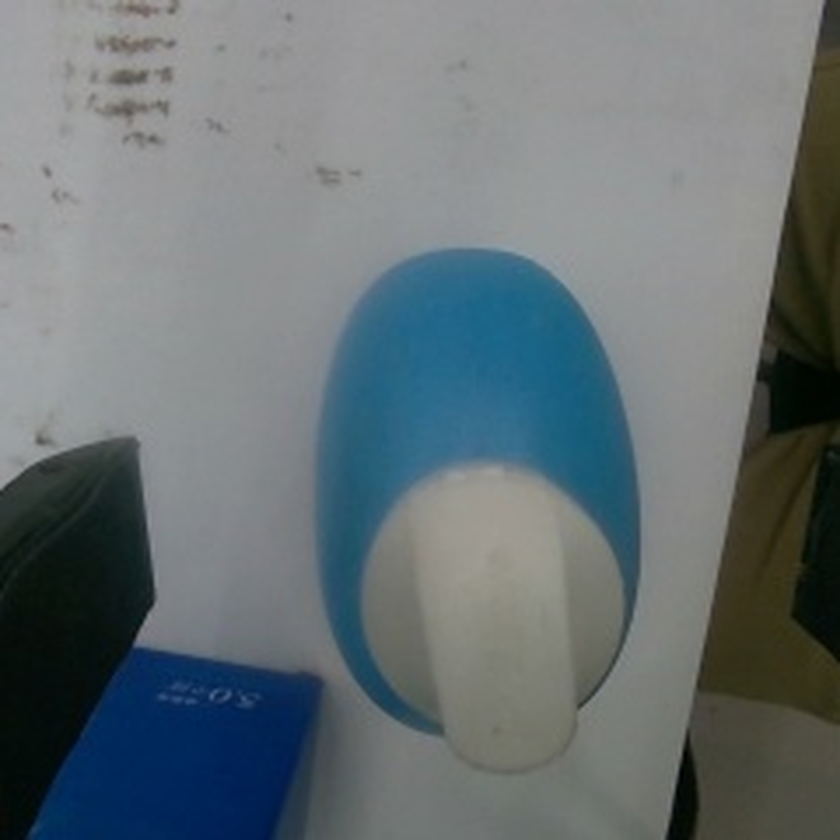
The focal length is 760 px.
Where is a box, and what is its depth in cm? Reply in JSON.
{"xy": [187, 764], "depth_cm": 22.7}
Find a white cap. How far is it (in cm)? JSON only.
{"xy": [495, 621], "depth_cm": 8.6}
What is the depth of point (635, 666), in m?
0.288
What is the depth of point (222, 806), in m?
0.210
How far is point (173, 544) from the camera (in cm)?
28.9
